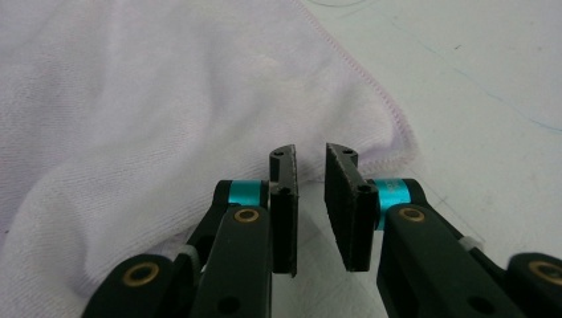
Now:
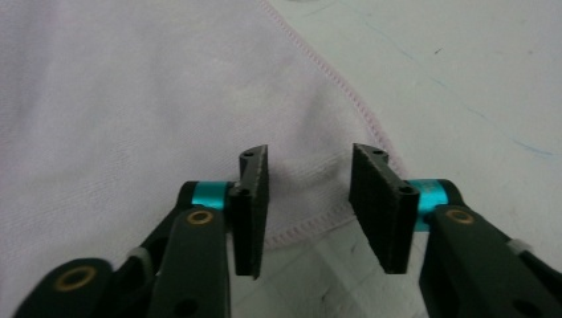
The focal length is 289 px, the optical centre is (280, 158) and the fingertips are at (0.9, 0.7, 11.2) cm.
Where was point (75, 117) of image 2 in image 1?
[140, 99]
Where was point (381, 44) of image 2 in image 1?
[407, 41]
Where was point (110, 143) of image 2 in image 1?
[173, 121]
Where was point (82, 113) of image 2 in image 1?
[147, 95]
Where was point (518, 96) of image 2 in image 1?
[532, 83]
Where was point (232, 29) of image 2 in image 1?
[276, 32]
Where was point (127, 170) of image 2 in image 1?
[186, 144]
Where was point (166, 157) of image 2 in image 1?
[218, 135]
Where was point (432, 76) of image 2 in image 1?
[454, 67]
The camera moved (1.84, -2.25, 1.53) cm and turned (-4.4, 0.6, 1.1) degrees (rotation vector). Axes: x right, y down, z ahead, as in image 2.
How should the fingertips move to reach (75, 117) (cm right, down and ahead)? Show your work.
Same point in image 1: (140, 99)
Lens distortion: small
Corrected for the turn = (140, 99) rotated by (4.4, -0.6, -1.1) degrees = (132, 78)
Parallax in x = 132 - 75 = 57 px
Pixels from centre = 132 - 280 = -148 px
Depth = (focal length * move right - pixels from centre * move ahead) / parallax = (289 * 1.84 - (-148) * 1.53) / 57 = (531.76 - (-226.44)) / 57 = 758.2 / 57 = 13.3 cm
Right of the camera = (x - centre x) * depth / focal length = (75 - 280) * 13.3 / 289 = -9.4 cm
Down from the camera = (y - centre y) * depth / focal length = (117 - 158) * 13.3 / 289 = -1.9 cm
Offset = (right, down, depth) - fingertips = (-9.4, -1.9, 13.3) - (0.9, 0.7, 11.2) = (-10.3, -2.6, 2.1) cm
Between the fingers? no
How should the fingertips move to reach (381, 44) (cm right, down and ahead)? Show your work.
Same point in image 1: (407, 41)
Lens distortion: small
Corrected for the turn = (407, 41) rotated by (4.4, -0.6, -1.1) degrees = (405, 12)
Parallax in y = 12 - 44 = -32 px
Pixels from centre = 12 - 158 = -146 px
Depth = (focal length * move down - pixels from centre * move ahead) / parallax = (289 * (-2.25) - (-146) * 1.53) / (-32) = (-650.25 - (-223.38)) / (-32) = -426.87 / (-32) = 13.3 cm
Right of the camera = (x - centre x) * depth / focal length = (381 - 280) * 13.3 / 289 = 4.6 cm
Down from the camera = (y - centre y) * depth / focal length = (44 - 158) * 13.3 / 289 = -5.2 cm
Offset = (right, down, depth) - fingertips = (4.6, -5.2, 13.3) - (0.9, 0.7, 11.2) = (3.7, -5.9, 2.1) cm
Between the fingers? no
